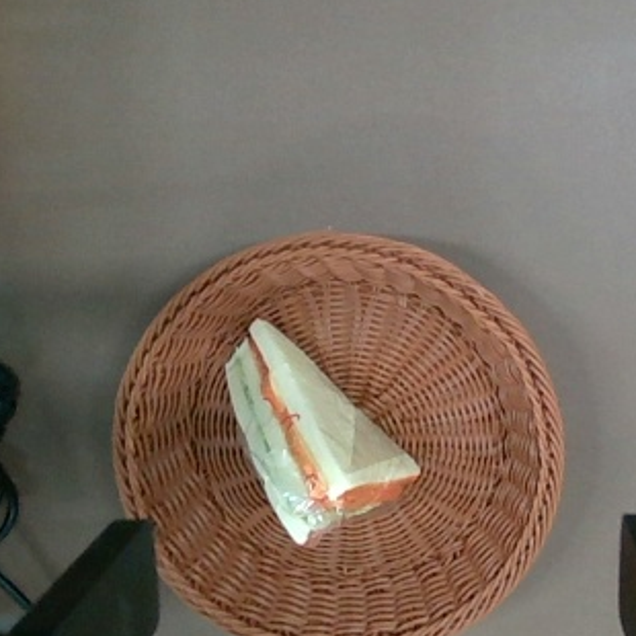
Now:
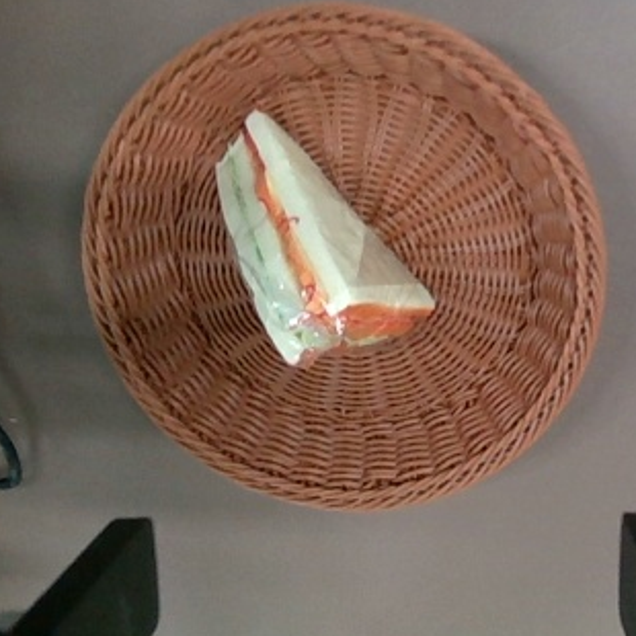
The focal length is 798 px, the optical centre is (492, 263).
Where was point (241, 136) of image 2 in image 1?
[246, 340]
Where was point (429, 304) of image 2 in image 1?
[415, 471]
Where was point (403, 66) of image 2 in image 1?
[380, 274]
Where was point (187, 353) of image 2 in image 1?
[204, 529]
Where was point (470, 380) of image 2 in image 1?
[456, 533]
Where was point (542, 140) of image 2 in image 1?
[499, 331]
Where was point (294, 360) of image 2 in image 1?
[302, 540]
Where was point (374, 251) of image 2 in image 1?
[364, 432]
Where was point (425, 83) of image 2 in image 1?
[400, 285]
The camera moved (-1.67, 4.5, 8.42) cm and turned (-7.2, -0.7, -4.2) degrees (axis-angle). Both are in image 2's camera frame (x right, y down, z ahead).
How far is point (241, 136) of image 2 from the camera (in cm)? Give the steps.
Same point in image 1: (246, 340)
Lens distortion: small
With the camera's turn undone = (246, 340) rotated by (7.2, 0.7, 4.2) degrees = (256, 222)
Disparity in y = 222 - 136 = 86 px
Pixels from centre = 222 - 263 = -41 px
Depth = (focal length × move down - pixels from centre × move ahead) / disparity = (798 × 4.5 - (-41) × 8.42) / 86 = (3591 - (-345.22)) / 86 = 3936.22 / 86 = 45.8 cm
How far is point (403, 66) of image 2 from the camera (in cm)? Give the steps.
Same point in image 1: (380, 274)
Lens distortion: small
With the camera's turn undone = (380, 274) rotated by (7.2, 0.7, 4.2) degrees = (392, 166)
Disparity in y = 166 - 66 = 100 px
Pixels from centre = 166 - 263 = -97 px
Depth = (focal length × move down - pixels from centre × move ahead) / disparity = (798 × 4.5 - (-97) × 8.42) / 100 = (3591 - (-816.74)) / 100 = 4407.74 / 100 = 44.1 cm
